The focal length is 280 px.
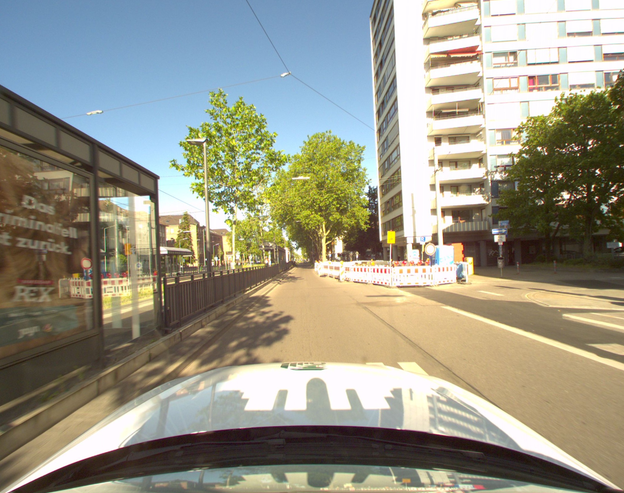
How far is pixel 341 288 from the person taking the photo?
14.5 meters

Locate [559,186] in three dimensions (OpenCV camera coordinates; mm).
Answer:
(16802, -3986, 19820)

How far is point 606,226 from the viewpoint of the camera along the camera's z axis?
2501 cm

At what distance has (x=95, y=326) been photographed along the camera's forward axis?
3041 millimetres

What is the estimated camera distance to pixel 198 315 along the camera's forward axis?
6170mm

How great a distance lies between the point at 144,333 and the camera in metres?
4.18

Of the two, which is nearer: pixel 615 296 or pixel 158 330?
pixel 158 330

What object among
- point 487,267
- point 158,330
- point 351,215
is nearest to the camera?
point 158,330

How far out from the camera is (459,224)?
2990cm

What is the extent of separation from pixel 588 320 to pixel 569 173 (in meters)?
17.6

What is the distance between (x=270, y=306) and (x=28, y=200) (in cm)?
711

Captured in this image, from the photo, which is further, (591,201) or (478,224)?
(478,224)

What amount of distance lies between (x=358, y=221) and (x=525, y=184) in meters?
24.9

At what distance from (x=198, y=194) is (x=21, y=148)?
8873mm

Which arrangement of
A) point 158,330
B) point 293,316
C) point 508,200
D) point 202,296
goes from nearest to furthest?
point 158,330 → point 202,296 → point 293,316 → point 508,200

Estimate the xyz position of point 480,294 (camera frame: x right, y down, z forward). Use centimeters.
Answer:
(655, 186, 1105)

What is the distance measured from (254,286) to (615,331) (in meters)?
11.2

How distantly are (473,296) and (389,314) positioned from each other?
16.6 ft

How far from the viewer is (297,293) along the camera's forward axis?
41.6ft

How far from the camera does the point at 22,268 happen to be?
2319 mm

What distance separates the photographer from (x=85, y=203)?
307 centimetres

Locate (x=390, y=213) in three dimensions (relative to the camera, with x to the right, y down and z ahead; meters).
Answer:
(10.25, -4.20, 37.25)
